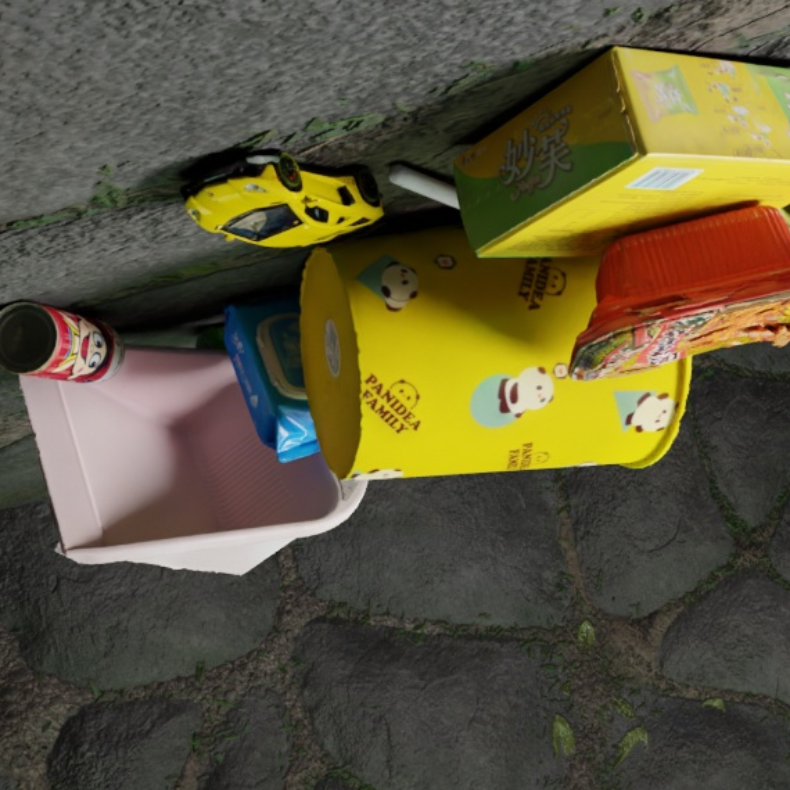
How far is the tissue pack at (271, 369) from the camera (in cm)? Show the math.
Endpoints: (259, 300), (282, 462)
Real span: about 14.1 cm
Span in the image = sqrt((282 - 259)^2 + (462 - 300)^2) = 164 px
Focal length: about 1270 px
Distance from the camera = focal length * real span / span in the image = 1270 * 14.1 / 164 = 109.2 cm
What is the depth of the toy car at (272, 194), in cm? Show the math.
Endpoints: (194, 184), (379, 218)
Real span: about 11.4 cm
Span in the image = sqrt((379 - 194)^2 + (218 - 184)^2) = 188 px
Distance from the camera = focal length * real span / span in the image = 1270 * 11.4 / 188 = 77.0 cm
